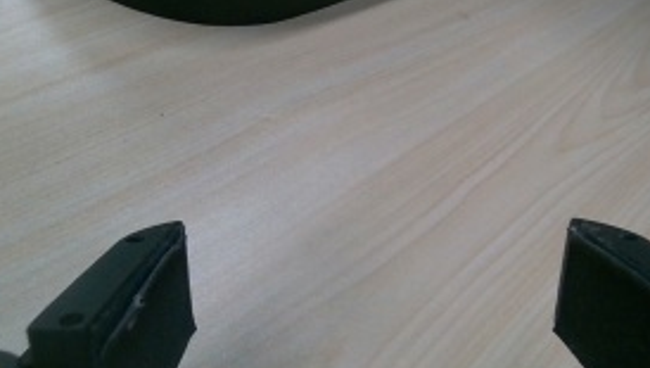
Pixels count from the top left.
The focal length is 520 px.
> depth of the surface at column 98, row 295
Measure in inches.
2.8 in
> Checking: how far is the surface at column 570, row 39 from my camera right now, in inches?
10.8 in
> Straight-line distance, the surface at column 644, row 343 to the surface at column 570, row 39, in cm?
23.8 cm
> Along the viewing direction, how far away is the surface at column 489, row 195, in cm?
19.6 cm
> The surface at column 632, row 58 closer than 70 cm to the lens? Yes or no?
Yes
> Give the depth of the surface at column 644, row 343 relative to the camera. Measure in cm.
7.3 cm
